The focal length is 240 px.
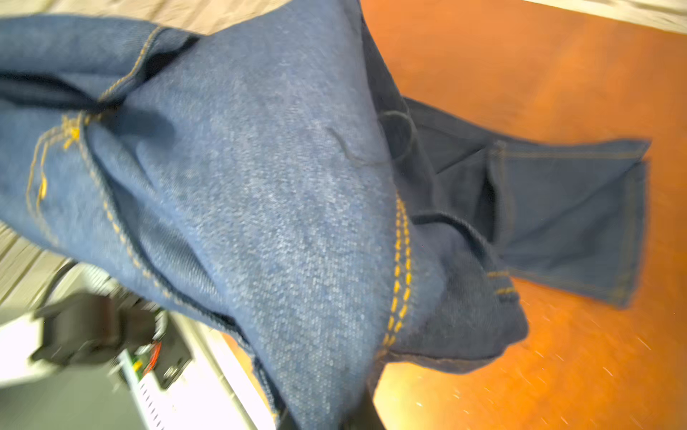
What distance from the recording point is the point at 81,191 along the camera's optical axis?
3.87 inches

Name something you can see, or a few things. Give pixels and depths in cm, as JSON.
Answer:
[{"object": "leg hem", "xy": [573, 219], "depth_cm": 27.3}]

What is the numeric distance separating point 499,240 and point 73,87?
1.196 ft

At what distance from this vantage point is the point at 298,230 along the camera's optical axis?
77 millimetres

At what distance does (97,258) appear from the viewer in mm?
101

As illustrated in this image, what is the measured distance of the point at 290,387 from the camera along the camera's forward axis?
0.216ft

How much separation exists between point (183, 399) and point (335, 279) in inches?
18.06

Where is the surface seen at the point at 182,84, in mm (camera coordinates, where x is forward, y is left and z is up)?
(107, 67, 52)

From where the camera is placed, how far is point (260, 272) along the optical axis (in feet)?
0.245

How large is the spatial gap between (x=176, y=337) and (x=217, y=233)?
1.454 feet

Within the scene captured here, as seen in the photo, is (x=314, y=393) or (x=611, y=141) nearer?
(x=314, y=393)

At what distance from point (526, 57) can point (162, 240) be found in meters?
0.484

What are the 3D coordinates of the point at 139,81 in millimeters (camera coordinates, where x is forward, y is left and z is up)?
(117, 94, 59)

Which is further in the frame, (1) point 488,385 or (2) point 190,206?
(1) point 488,385

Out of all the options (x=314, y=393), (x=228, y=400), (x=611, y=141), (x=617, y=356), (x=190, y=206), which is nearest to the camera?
(x=314, y=393)

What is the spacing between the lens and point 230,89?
0.327 feet

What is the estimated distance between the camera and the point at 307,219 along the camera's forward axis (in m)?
0.077

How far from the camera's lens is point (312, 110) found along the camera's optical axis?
0.092 meters
